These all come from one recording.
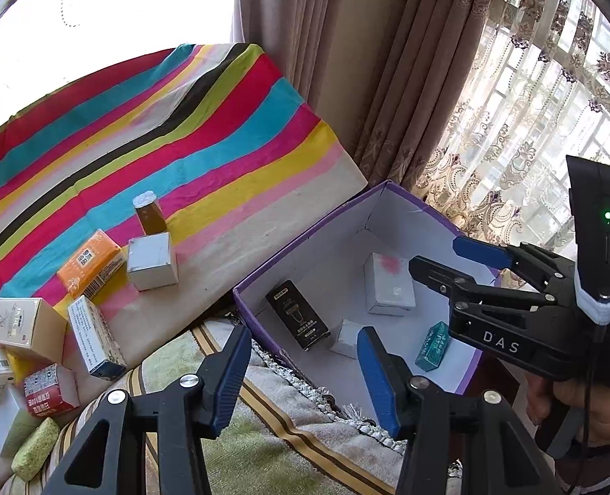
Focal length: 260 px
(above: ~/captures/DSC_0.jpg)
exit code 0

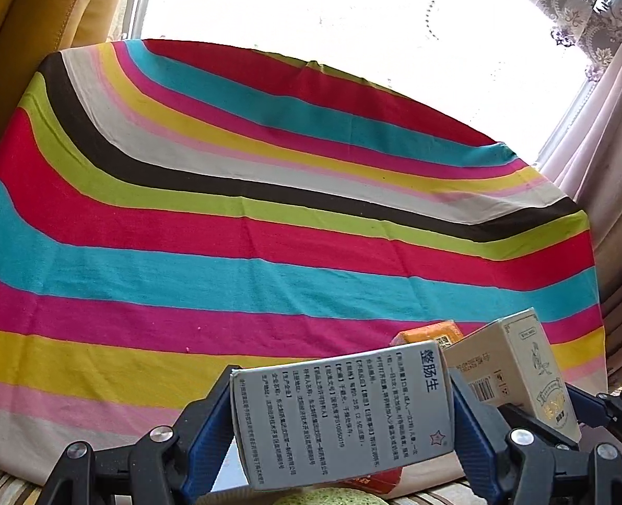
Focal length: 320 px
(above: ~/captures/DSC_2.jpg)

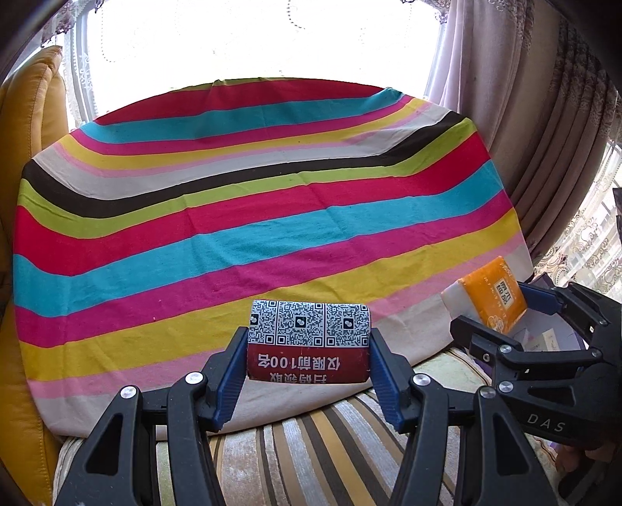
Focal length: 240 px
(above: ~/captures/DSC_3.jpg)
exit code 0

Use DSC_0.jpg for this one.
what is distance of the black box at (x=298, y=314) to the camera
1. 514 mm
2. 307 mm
2.
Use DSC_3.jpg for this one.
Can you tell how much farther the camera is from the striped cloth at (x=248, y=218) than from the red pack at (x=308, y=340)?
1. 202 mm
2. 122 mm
1.
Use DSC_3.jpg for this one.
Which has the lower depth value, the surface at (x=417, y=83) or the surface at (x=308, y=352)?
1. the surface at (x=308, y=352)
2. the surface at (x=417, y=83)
1.
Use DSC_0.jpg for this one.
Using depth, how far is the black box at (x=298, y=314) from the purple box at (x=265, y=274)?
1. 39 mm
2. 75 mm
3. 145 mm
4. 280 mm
2.
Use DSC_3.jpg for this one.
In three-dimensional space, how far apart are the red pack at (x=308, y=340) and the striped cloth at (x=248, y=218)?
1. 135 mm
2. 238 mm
2.
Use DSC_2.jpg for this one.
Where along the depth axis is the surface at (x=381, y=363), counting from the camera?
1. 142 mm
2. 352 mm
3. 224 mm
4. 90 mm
4.
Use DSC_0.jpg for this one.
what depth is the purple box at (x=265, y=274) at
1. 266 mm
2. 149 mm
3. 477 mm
1.
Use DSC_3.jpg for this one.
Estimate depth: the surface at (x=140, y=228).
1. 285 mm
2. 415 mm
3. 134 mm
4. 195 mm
1.
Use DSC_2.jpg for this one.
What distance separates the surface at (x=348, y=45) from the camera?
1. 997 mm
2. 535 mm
2.
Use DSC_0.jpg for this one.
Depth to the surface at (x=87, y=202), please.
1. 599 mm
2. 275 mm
2.
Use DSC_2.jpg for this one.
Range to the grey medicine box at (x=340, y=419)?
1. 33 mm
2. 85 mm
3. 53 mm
2.
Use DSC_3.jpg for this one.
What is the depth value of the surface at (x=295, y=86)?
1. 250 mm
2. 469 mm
2.
